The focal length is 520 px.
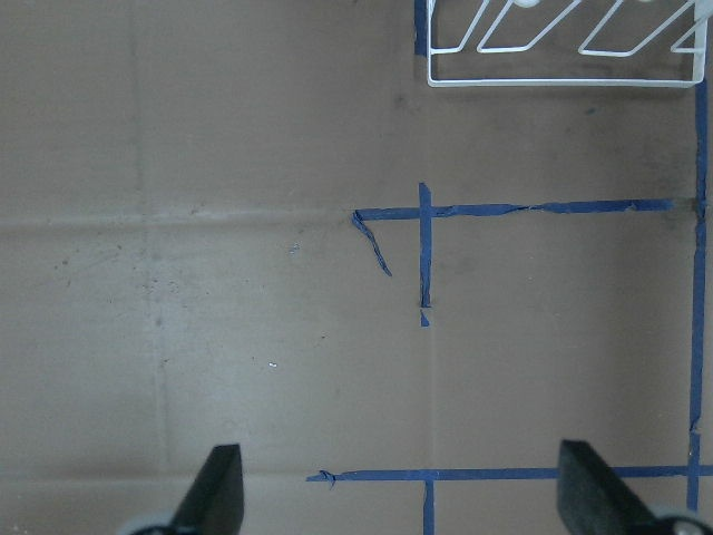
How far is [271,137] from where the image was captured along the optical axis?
45.6cm

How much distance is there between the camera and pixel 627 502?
112 mm

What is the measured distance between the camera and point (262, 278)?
0.466m

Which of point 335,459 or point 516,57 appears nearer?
point 516,57

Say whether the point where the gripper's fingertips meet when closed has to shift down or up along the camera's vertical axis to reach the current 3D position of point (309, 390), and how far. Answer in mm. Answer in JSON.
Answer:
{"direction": "down", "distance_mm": 55}

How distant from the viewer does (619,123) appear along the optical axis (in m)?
0.444

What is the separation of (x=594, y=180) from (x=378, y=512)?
1.169 feet

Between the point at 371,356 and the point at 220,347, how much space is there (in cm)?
13.8

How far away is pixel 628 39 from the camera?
17.18 inches

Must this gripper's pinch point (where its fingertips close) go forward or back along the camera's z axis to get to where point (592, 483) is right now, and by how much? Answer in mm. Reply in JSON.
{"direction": "back", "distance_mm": 36}

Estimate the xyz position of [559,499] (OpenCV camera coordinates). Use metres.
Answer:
(0.056, 0.065, 0.145)

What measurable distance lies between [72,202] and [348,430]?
0.324 metres

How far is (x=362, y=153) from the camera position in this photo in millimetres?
454

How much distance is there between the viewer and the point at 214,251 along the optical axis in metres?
0.465

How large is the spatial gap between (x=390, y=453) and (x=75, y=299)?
0.321m

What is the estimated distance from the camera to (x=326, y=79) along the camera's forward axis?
1.476 feet

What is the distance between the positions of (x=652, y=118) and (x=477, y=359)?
0.840ft

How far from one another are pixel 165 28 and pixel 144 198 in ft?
0.491

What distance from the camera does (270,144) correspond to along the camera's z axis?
1.496 feet

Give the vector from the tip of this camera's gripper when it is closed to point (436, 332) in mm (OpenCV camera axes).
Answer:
(57, 1, 304)

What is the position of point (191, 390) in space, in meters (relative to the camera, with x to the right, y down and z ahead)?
(-0.154, 0.113, 0.477)

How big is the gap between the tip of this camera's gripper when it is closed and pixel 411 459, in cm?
33.8

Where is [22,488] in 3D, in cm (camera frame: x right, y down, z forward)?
(-32.1, 21.2, 49.2)
